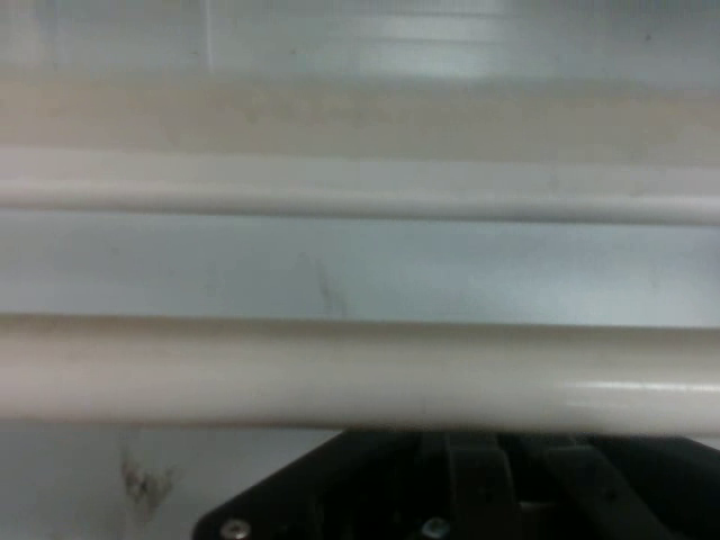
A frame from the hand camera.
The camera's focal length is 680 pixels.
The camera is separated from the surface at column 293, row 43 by 31 cm.
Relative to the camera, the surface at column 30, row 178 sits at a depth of 10 cm.
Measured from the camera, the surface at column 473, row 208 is 11 cm away.
